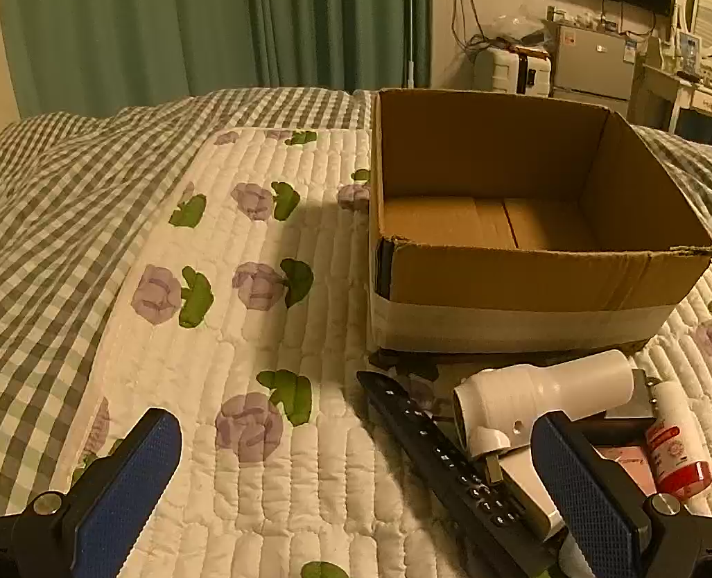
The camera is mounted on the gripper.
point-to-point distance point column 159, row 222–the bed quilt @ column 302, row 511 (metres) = 0.232
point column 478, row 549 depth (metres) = 0.170
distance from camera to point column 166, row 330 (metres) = 0.244
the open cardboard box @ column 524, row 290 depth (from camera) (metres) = 0.216
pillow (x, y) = not in this picture
